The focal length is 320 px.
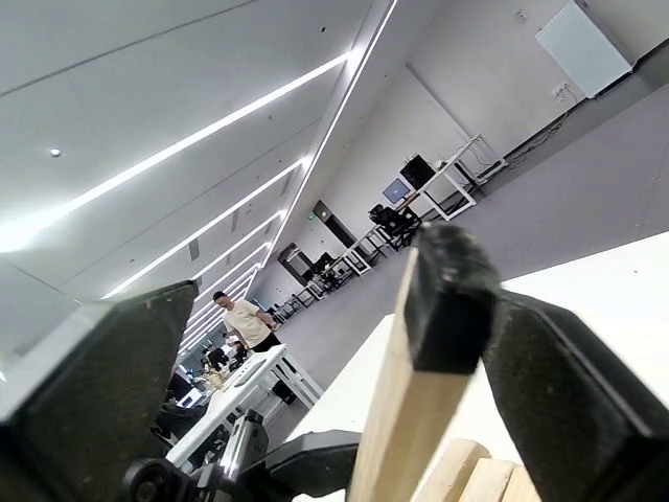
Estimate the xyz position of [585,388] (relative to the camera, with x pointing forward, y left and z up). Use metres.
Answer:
(0.055, -0.044, -0.021)

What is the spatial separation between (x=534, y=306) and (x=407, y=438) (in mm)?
46

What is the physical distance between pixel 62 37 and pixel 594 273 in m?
2.29

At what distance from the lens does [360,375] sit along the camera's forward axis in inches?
27.37

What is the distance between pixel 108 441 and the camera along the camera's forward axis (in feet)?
0.20

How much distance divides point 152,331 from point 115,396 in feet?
0.05

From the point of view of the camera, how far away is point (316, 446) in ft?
0.51

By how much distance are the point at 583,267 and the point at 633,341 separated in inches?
6.49

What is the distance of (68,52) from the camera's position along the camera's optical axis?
5.190 ft

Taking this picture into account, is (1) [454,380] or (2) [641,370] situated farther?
(2) [641,370]

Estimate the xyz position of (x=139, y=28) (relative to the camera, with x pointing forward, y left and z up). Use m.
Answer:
(1.761, 1.084, 1.344)

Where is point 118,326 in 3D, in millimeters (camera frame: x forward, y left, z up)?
(64, 43, -12)

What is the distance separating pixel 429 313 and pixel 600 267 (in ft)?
1.48

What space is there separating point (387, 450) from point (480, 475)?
237 millimetres

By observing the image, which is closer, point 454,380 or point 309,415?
point 454,380

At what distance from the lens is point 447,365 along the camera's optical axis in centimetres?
6.6

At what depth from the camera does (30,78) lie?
154.0 cm

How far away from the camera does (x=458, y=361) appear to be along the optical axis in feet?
0.21

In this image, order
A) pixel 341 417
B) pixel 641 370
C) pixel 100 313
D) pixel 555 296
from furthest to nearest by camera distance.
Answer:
pixel 341 417 → pixel 555 296 → pixel 641 370 → pixel 100 313

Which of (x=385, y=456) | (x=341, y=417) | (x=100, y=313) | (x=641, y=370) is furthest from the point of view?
(x=341, y=417)

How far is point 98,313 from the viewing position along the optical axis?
63 millimetres

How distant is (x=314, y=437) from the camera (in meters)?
0.16

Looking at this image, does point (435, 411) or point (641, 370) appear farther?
point (641, 370)
